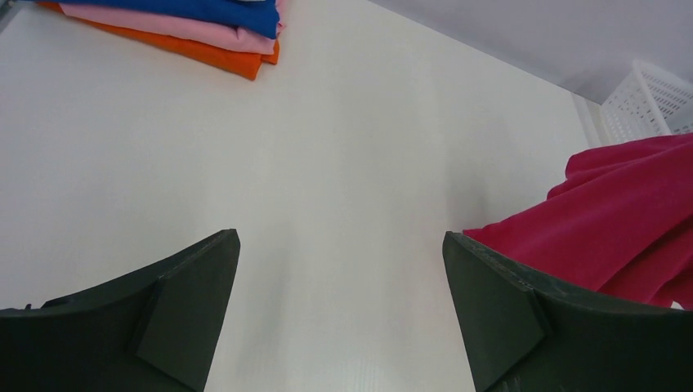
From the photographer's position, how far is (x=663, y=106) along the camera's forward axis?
752 millimetres

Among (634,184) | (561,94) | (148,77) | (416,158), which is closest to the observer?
(634,184)

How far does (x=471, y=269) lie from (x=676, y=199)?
0.217 m

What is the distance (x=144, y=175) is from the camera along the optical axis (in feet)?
1.077

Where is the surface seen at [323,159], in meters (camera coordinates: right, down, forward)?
(-0.027, -0.043, 0.413)

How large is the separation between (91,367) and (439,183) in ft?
1.442

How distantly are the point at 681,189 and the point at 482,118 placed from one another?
1.160 ft

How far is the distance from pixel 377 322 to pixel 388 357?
0.034 m

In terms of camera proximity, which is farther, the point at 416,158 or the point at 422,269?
the point at 416,158

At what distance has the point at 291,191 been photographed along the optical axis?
0.379 metres

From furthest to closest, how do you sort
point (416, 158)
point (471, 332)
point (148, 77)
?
1. point (416, 158)
2. point (148, 77)
3. point (471, 332)

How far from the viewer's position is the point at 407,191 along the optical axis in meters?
0.440

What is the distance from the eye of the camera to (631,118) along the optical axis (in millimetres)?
652

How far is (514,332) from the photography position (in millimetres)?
89

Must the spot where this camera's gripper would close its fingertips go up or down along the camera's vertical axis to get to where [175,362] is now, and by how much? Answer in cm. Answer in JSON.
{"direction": "down", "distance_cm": 2.7}

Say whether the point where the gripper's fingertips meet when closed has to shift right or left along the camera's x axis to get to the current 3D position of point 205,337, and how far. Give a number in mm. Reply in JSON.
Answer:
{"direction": "left", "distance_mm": 43}

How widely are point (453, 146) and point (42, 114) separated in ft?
1.549

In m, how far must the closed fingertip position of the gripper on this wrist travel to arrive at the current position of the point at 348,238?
0.232

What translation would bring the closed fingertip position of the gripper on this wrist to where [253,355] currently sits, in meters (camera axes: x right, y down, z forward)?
(-0.075, 0.117, 0.149)

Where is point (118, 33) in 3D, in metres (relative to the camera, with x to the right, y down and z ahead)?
(-0.249, -0.178, 0.381)

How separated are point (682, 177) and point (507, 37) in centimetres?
51.8

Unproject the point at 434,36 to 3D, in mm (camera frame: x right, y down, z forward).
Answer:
(156, -284, 622)

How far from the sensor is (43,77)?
1.092 feet

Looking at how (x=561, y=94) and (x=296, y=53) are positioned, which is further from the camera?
(x=561, y=94)

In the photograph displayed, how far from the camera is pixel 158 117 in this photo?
1.179 ft

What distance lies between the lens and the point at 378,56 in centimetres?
53.7

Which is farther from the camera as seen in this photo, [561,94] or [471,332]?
[561,94]
